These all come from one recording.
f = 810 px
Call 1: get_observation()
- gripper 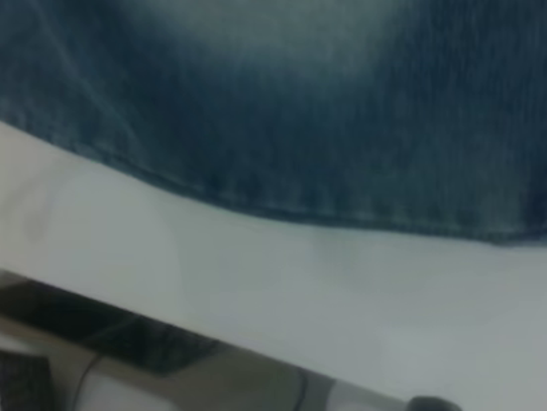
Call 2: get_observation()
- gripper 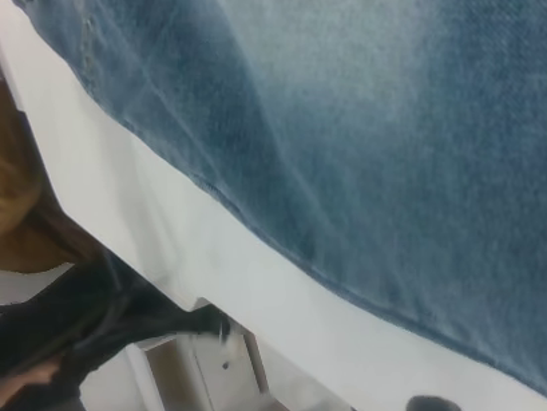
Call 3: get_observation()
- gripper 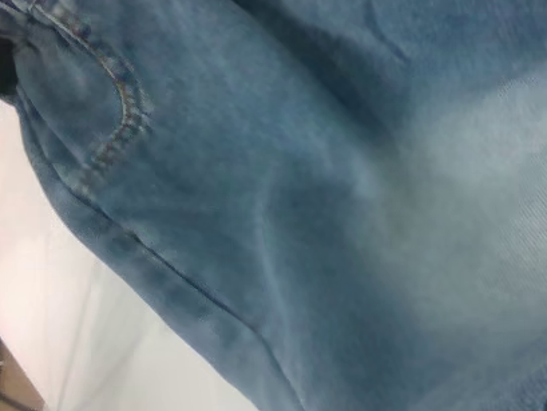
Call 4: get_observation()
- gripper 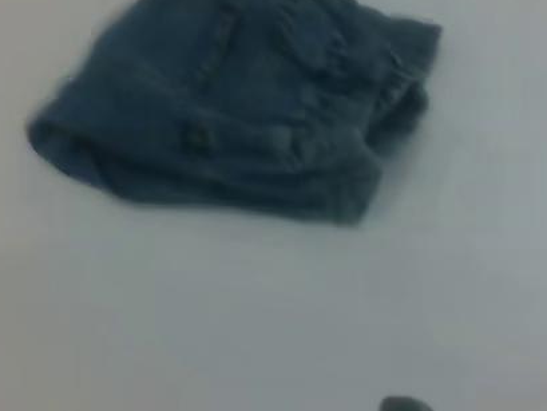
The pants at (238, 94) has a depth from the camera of 59.3 cm.
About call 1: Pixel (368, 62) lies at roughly 28.6 cm from the camera.
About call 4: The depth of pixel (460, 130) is 62.4 cm.
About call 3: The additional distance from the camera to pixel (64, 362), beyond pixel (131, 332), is 8.3 cm.
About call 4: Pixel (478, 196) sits 58.4 cm from the camera.
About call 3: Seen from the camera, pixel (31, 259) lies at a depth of 69.7 cm.
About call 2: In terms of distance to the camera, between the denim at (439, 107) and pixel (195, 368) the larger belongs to pixel (195, 368).
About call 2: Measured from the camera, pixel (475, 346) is 18.5 cm away.
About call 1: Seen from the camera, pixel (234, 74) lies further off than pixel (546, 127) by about 8.0 cm.
